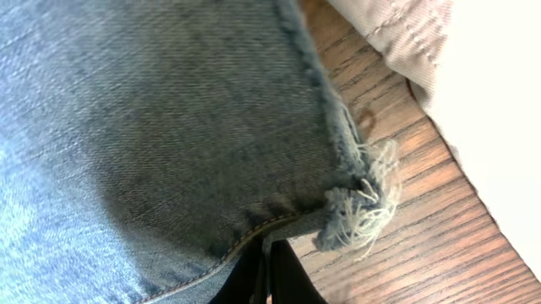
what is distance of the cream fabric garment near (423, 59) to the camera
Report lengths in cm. Somewhere near 6.4 cm.
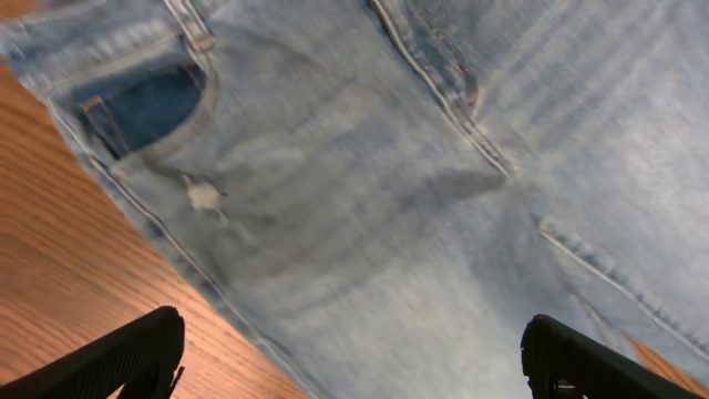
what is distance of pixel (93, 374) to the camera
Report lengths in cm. Somewhere near 6.4 cm.
